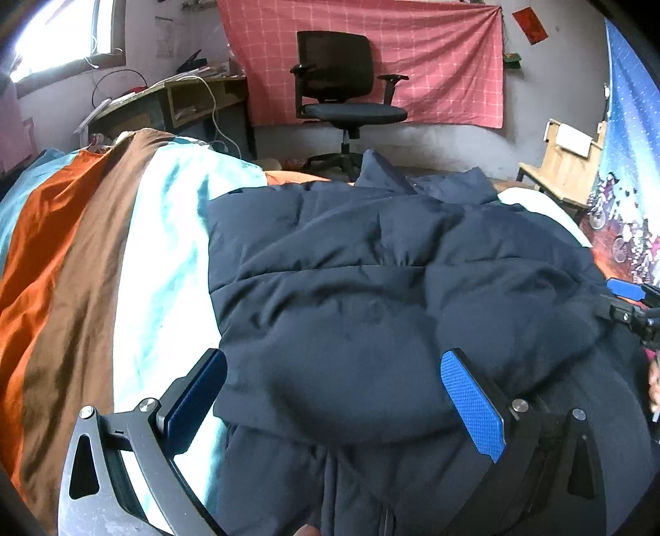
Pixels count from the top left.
Is it the point at [180, 367] or the point at [396, 94] that's farther from the camera? Answer in a sentence.
Out of the point at [180, 367] and the point at [396, 94], the one further from the camera is the point at [396, 94].

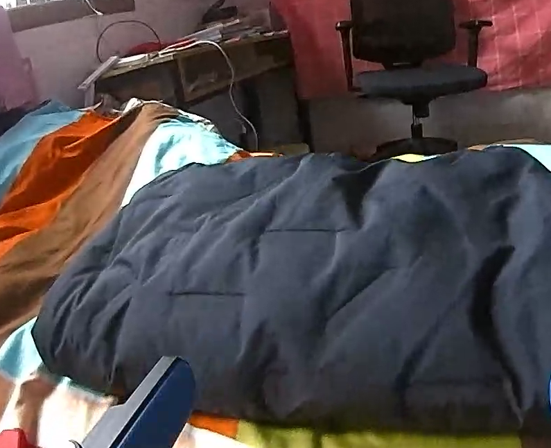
Is it the point at [61, 105] or the point at [165, 152] that's farther from the camera? Answer in a sentence.
Out of the point at [61, 105] and the point at [165, 152], the one further from the camera is the point at [61, 105].

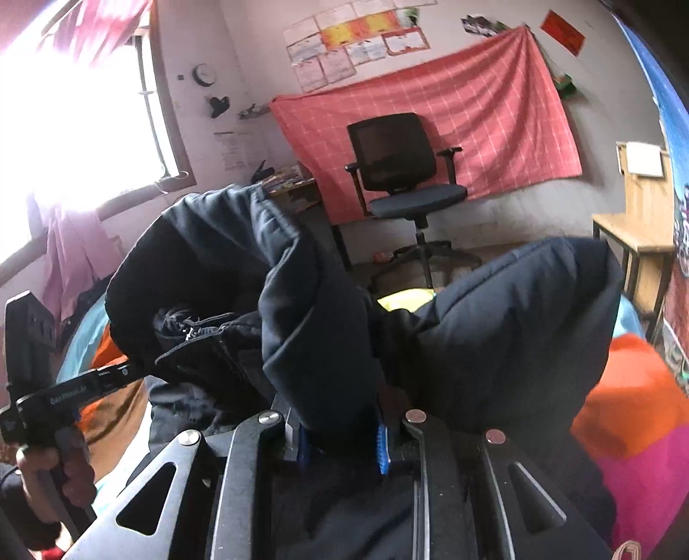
Is it the point at [260, 160] or the point at [508, 195] that's farther from the camera? Answer in a sentence.
Out of the point at [260, 160] and the point at [508, 195], the one further from the camera is the point at [260, 160].

